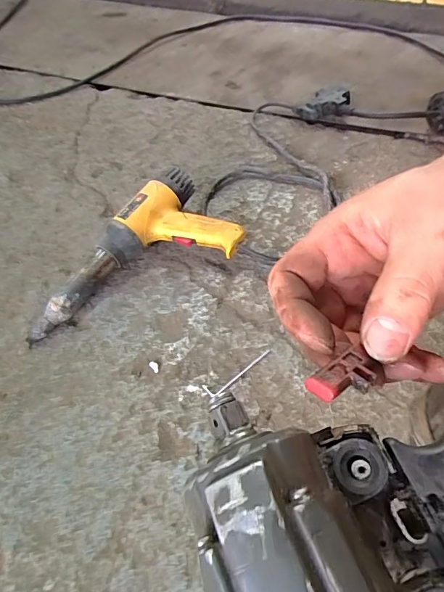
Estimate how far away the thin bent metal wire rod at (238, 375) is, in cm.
45.7
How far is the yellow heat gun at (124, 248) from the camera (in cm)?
52.3
